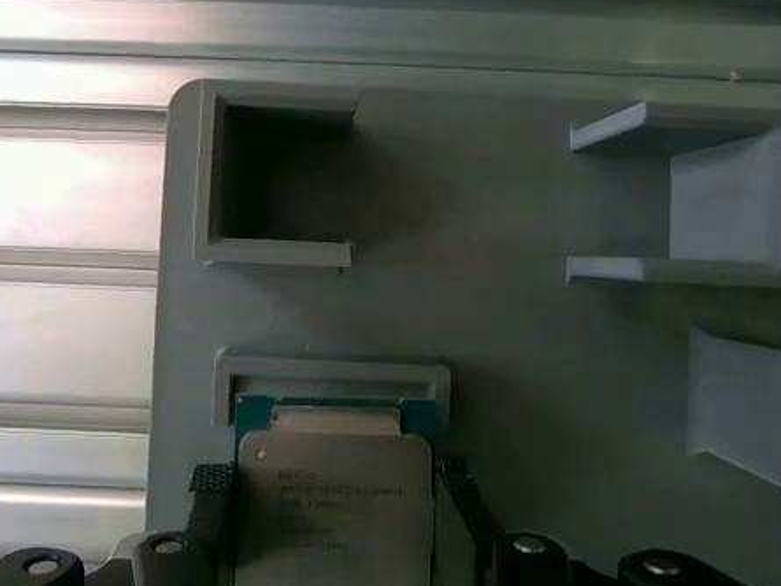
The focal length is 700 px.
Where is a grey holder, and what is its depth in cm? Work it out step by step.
Location: (729, 164)
Edges: (680, 282), (685, 109)
Size in the image = sqrt((685 - 680)**2 + (282 - 109)**2) = 173 px
Real size ~ 3.7 cm
Distance from the camera = focal length * real size / size in the image = 700 * 3.7 / 173 = 15.0 cm
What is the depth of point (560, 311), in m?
0.18
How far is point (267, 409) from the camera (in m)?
0.15
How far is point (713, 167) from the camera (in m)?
0.17
